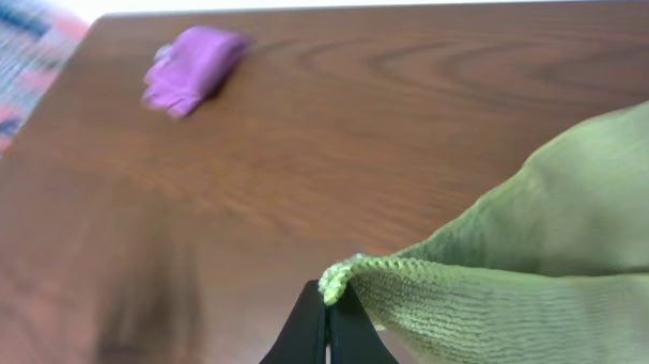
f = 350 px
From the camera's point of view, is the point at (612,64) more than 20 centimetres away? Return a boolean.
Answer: True
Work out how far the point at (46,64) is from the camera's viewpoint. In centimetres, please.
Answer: ~91.5 centimetres
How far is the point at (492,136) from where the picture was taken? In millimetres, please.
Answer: ~363 millimetres
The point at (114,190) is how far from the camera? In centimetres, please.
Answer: ~53.4 centimetres
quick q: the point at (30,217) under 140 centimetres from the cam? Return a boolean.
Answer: True
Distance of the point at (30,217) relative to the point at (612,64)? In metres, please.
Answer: ~0.847 metres
